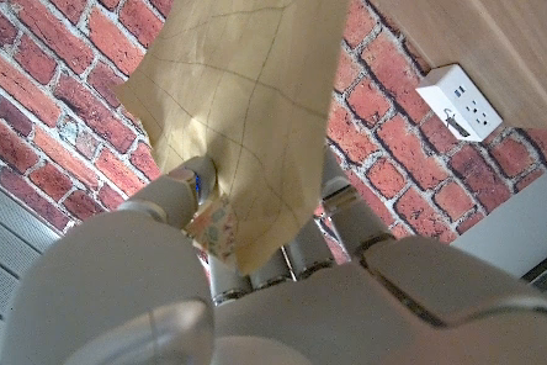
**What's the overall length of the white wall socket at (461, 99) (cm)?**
Probably 15.0 centimeters.

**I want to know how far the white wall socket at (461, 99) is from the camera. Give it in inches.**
Roughly 19.5 inches from the viewpoint.

